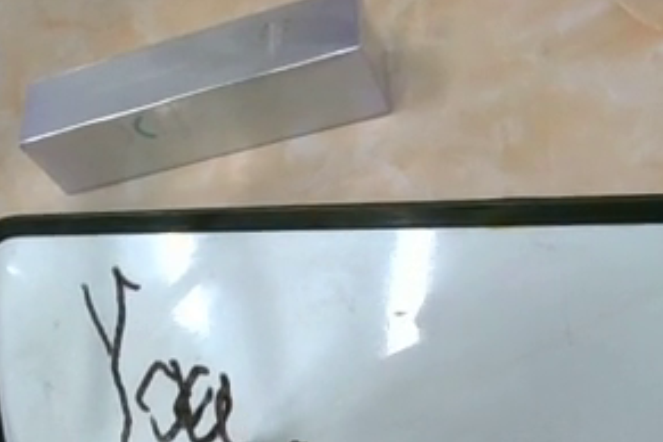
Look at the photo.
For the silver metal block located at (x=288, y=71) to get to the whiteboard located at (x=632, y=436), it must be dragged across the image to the right.
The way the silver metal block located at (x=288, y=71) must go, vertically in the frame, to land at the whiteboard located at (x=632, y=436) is down.
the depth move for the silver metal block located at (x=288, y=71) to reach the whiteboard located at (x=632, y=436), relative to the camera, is closer
